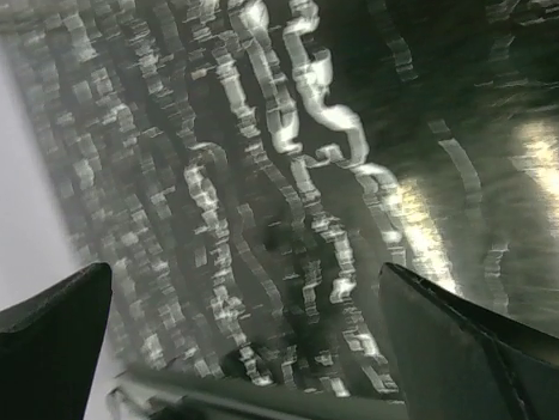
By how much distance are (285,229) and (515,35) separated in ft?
0.599

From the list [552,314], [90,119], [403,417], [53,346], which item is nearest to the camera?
[53,346]

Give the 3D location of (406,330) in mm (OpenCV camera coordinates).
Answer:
(34, 33, 128)

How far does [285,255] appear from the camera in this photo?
1.085 feet

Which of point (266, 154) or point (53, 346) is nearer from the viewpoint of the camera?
point (53, 346)

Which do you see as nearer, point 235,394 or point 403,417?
point 403,417

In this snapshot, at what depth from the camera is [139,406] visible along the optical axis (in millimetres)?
767

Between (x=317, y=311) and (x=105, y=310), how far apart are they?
0.663 ft

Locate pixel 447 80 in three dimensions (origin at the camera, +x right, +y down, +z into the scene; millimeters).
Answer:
(71, -55, 205)

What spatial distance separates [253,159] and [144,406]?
58.5 centimetres

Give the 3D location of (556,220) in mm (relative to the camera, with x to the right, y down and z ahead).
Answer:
(108, 4, 189)

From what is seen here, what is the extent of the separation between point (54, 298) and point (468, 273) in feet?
0.607

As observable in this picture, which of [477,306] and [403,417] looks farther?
[403,417]

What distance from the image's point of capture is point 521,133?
18.9 cm

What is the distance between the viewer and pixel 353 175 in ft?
0.857

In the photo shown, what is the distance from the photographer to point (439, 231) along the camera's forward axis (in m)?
0.231

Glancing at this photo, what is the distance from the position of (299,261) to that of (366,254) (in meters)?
0.062

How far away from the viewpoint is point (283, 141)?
0.297 m

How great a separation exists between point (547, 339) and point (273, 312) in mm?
286

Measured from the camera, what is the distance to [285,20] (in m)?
0.264

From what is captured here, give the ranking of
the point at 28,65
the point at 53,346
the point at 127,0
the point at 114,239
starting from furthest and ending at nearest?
the point at 28,65 → the point at 114,239 → the point at 127,0 → the point at 53,346

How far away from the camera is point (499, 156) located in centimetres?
19.8

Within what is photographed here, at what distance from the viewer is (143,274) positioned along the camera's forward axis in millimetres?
565
